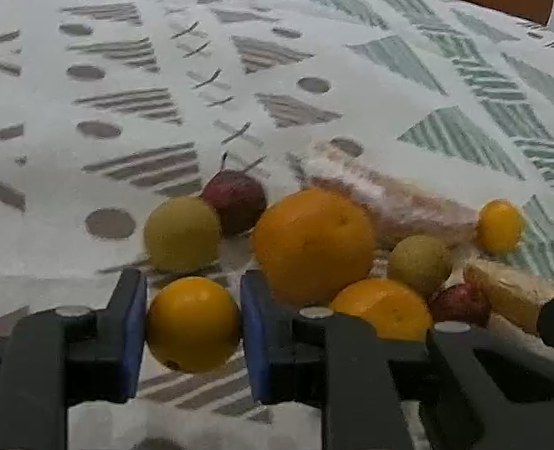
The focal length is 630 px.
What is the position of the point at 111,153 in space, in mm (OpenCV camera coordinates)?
(-63, -27, 231)

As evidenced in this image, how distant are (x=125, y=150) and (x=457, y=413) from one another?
0.598 ft

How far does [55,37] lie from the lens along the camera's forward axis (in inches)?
11.14

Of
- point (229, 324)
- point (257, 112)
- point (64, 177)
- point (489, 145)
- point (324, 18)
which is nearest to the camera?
point (229, 324)

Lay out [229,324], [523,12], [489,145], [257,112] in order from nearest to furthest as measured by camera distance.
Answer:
[229,324] < [257,112] < [489,145] < [523,12]

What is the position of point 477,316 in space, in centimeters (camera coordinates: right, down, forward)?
(7.5, 3.6, 22.4)

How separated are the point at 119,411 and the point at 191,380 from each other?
25mm

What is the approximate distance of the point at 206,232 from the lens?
201mm

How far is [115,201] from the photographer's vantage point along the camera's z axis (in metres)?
0.219

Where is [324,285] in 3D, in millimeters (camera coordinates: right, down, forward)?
(15, 20, 201)

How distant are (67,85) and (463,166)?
20.0cm

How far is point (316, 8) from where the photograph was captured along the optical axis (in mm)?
408

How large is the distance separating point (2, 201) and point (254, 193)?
0.292ft

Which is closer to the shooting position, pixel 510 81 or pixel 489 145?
pixel 489 145

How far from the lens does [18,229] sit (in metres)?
0.195

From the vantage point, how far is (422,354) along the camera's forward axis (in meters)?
0.100

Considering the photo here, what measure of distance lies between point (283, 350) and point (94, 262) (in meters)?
0.114

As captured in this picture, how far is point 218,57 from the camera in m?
0.311

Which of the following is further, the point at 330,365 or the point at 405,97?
the point at 405,97

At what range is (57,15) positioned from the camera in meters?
0.299

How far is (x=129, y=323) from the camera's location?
0.360 ft

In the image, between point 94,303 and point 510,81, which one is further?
point 510,81

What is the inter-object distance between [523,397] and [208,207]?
0.137m
